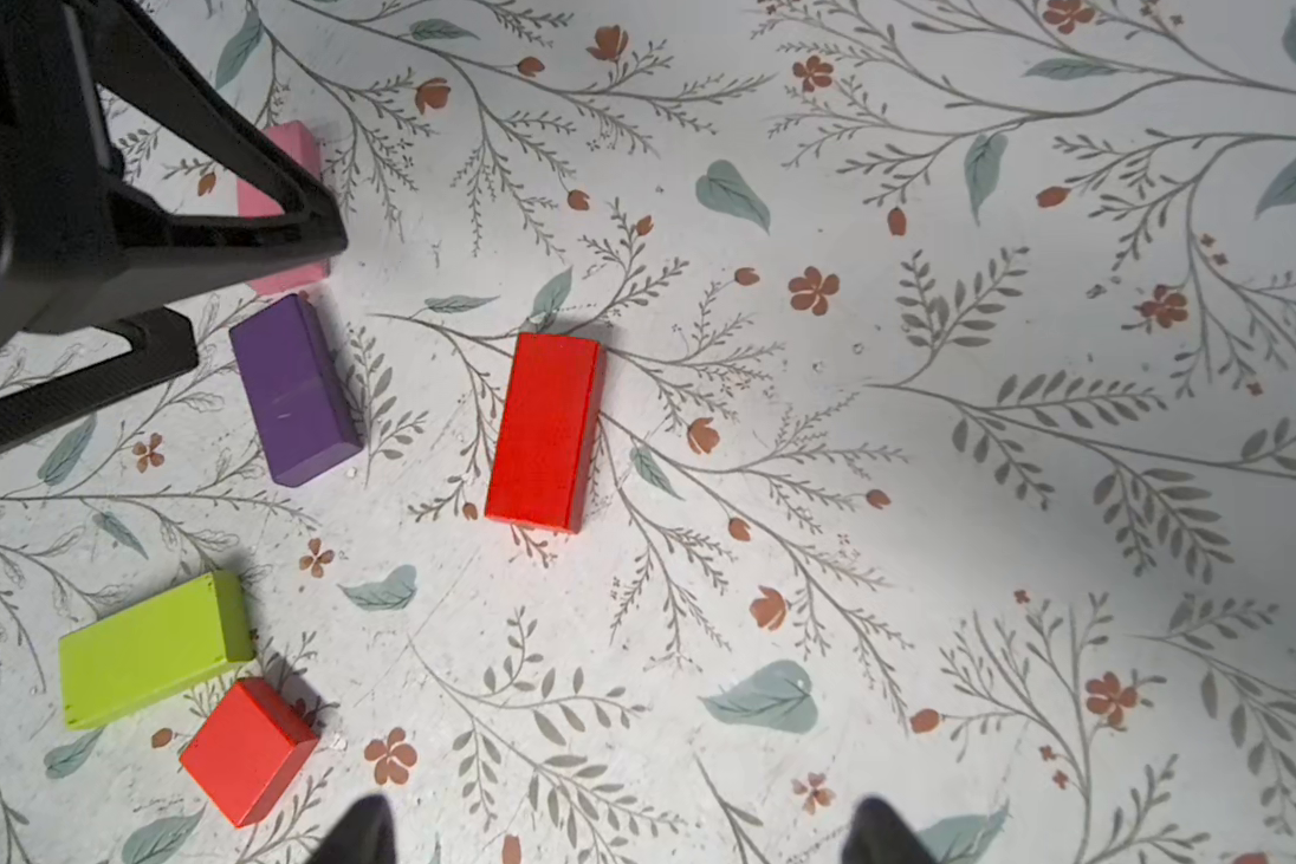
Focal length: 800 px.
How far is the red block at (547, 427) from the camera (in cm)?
24.9
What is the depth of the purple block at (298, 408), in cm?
28.7
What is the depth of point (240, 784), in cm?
24.8
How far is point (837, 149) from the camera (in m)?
0.290
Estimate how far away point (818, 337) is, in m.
0.271
